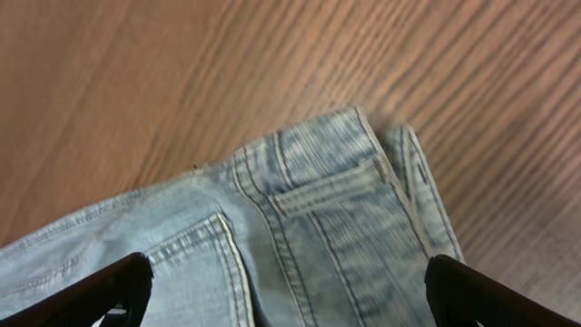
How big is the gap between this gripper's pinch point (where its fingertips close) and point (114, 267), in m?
0.050

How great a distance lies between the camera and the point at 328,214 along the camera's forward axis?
0.182 m

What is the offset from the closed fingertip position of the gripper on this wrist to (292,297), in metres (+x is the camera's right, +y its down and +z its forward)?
(0.003, 0.052, 0.094)

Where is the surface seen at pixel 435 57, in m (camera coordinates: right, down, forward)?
(0.084, -0.059, 0.166)

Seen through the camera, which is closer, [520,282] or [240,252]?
[520,282]

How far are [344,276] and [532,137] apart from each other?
12.6 cm

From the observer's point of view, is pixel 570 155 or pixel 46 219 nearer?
pixel 570 155

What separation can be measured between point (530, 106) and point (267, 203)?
157 millimetres

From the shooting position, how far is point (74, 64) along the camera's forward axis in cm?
26.4

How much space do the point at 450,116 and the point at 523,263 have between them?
8.5 centimetres

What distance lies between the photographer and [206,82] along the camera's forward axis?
217 mm

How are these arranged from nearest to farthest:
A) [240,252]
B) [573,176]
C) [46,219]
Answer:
1. [573,176]
2. [240,252]
3. [46,219]

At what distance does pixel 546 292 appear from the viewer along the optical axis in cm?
14.8

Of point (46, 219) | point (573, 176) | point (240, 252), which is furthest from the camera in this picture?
point (46, 219)

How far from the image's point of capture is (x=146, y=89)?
0.236 meters

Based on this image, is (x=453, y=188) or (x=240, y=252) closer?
(x=453, y=188)

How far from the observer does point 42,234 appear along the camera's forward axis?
0.903 ft

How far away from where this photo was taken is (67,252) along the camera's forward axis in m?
0.264

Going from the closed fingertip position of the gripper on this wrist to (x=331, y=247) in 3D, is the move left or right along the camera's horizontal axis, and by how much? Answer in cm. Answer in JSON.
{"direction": "right", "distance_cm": 2.7}

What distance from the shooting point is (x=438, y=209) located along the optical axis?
16.4 centimetres

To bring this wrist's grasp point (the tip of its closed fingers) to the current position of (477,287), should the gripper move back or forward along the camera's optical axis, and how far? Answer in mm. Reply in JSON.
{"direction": "back", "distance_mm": 25}

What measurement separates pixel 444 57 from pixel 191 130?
17.4 centimetres

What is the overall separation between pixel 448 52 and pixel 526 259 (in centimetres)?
11.8

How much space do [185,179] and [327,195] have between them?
10.8cm

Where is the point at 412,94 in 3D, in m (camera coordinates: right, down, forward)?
(0.072, -0.039, 0.170)

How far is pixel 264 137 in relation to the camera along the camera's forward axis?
200mm

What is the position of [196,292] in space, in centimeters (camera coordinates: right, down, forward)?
(-6.7, 9.5, 21.5)
